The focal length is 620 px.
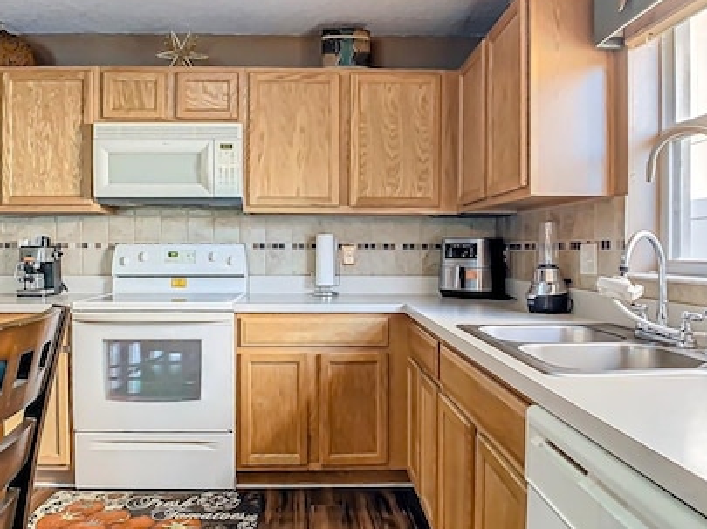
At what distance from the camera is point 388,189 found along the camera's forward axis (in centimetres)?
307

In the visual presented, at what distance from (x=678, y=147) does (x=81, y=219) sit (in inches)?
110

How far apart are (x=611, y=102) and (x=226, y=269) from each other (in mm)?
2003

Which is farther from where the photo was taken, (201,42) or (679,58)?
(201,42)

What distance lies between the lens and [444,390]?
2056 mm

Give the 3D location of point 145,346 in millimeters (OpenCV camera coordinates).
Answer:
(-931, 366, 2723)

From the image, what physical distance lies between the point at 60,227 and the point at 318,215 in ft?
4.60

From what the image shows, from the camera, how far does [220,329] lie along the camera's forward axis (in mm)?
2718

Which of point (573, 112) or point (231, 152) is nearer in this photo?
point (573, 112)

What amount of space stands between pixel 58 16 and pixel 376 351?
7.42 feet

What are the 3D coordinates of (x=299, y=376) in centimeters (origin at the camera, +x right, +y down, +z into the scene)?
(-25, 50, 276)

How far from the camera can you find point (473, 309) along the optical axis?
2568mm

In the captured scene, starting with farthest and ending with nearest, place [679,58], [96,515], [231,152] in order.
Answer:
[231,152] → [96,515] → [679,58]

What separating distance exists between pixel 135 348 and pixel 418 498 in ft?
4.62

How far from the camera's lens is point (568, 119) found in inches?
82.0

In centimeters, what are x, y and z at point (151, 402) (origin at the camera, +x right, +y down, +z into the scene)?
(-90, 61, 271)

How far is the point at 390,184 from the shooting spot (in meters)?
3.07

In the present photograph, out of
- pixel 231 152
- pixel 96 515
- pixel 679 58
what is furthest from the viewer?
pixel 231 152

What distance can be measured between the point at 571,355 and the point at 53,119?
261 cm

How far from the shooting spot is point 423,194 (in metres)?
3.08

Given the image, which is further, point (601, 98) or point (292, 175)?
point (292, 175)

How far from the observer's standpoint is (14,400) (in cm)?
87

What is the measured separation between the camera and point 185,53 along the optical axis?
10.2 ft
